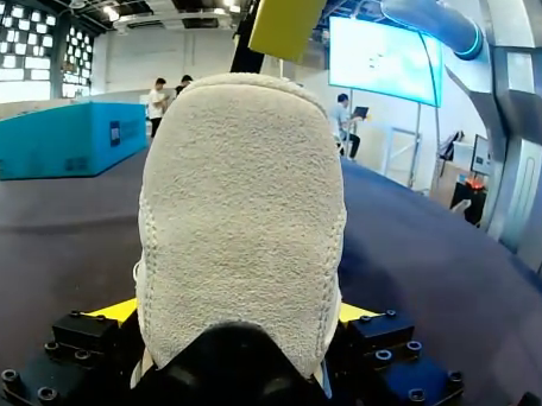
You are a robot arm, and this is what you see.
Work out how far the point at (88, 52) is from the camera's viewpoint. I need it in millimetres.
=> 4451 mm
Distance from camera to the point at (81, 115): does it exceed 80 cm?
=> Nope
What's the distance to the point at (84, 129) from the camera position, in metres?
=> 0.342 m
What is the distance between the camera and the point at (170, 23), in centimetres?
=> 491.0 cm
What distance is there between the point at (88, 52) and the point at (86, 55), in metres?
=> 0.121 m
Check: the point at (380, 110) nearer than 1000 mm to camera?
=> Nope
